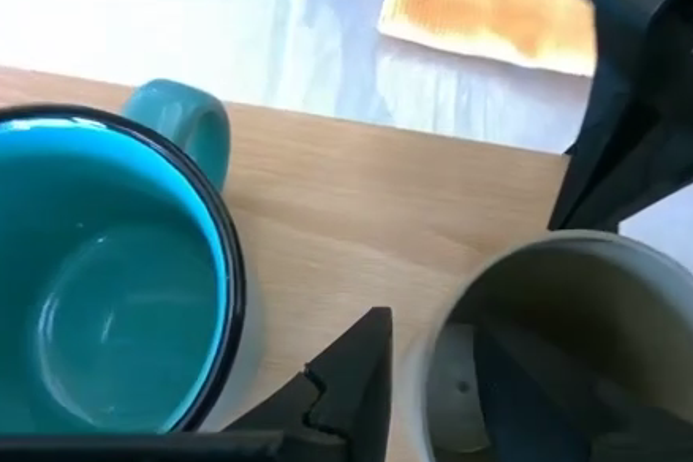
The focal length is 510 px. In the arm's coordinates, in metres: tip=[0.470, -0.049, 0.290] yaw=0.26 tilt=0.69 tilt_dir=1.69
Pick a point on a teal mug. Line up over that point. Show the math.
Teal mug: at (53, 293)
Where the gripper would land: (359, 393)
Offset right in the picture ~ -0.133 m
Offset up in the picture ~ 0.029 m
Picture right, in the arm's axes = (cos(yaw), sin(yaw)) = (cos(0.26), sin(0.26)) = (0.966, 0.257)
Picture up, in the arm's axes = (-sin(yaw), cos(yaw)) = (-0.257, 0.966)
Move = offset right * picture right + offset up * picture up = -0.133 * (0.966, 0.257) + 0.029 * (-0.257, 0.966) = (-0.136, -0.006) m
Target = tip + move = (0.470, -0.049) + (-0.136, -0.006) = (0.334, -0.055) m
Distance to move = sqrt((-0.136)**2 + (-0.006)**2) = 0.136 m
Lined up to begin with (within 0.02 m)? 0.136 >= 0.02, so no
